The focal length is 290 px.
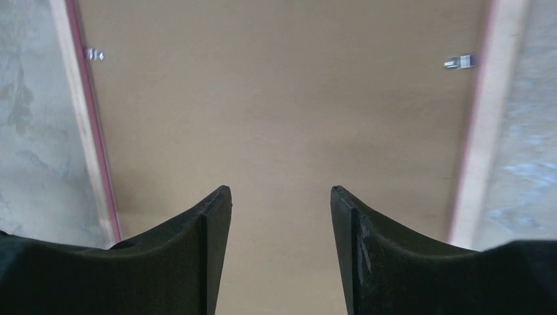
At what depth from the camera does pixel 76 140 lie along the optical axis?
0.952ft

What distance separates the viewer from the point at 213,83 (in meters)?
0.235

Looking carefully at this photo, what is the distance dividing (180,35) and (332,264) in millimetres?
234

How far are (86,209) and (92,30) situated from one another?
19.0cm

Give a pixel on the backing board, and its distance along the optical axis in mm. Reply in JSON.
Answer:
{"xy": [282, 98], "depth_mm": 224}

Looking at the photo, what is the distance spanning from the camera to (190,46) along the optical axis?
0.231 metres

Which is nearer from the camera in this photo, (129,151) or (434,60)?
(434,60)

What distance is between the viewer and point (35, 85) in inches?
11.14

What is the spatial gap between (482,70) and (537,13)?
1.57 inches

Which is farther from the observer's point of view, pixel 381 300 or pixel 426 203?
pixel 426 203

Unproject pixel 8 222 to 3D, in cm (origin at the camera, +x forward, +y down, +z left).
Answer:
(35.8, 7.7, 34.9)

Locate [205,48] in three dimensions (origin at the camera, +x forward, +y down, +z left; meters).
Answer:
(0.228, -0.091, 0.063)

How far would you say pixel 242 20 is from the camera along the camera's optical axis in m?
0.214

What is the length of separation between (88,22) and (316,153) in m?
0.230

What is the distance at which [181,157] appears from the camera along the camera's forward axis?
26.4cm

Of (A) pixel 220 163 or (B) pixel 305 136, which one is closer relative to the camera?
(B) pixel 305 136

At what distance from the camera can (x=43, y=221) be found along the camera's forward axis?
0.341 meters

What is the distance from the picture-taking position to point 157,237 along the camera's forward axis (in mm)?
81
